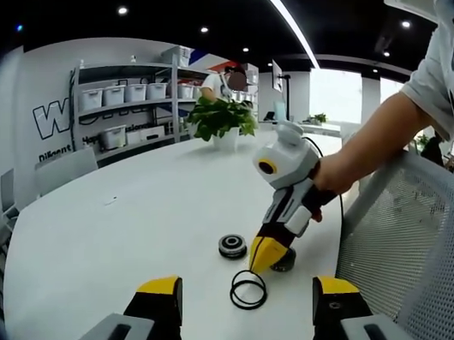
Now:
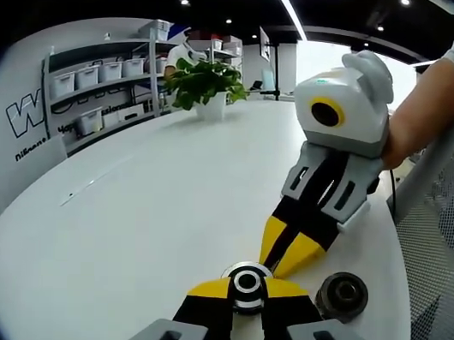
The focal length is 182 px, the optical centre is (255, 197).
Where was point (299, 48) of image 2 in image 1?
[312, 76]
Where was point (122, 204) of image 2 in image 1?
[160, 207]
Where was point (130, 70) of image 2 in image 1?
[153, 93]
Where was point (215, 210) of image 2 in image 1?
[222, 214]
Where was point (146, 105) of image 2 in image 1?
[167, 128]
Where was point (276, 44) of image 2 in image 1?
[287, 76]
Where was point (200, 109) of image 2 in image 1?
[217, 141]
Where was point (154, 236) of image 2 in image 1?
[184, 225]
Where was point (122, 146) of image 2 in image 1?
[151, 167]
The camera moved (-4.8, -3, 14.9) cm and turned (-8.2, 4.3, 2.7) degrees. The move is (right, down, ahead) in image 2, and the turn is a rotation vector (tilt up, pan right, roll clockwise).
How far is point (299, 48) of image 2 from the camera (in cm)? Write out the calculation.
Same point in image 1: (312, 76)
Lens distortion: too large to triangulate
Estimated depth: about 381.9 cm
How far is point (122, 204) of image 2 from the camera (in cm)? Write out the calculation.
Same point in image 1: (160, 207)
Lens distortion: too large to triangulate
Estimated depth: about 23.3 cm
